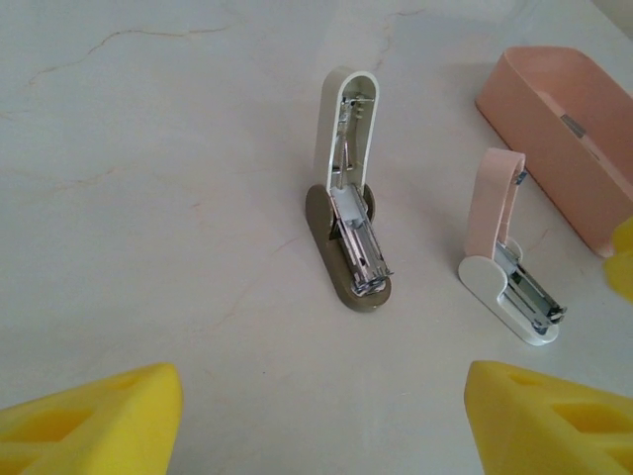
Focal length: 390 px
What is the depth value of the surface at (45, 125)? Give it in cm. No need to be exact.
From the viewpoint of this photo, the surface at (45, 125) is 18 cm away.
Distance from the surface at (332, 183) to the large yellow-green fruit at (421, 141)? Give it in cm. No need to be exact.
This photo doesn't show any large yellow-green fruit.
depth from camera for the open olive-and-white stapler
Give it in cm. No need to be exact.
The estimated depth of the open olive-and-white stapler from the camera is 18 cm.
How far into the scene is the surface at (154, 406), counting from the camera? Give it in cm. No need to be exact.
The estimated depth of the surface at (154, 406) from the camera is 8 cm.
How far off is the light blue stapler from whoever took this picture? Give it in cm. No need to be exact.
I can't tell, because I don't see any light blue stapler.
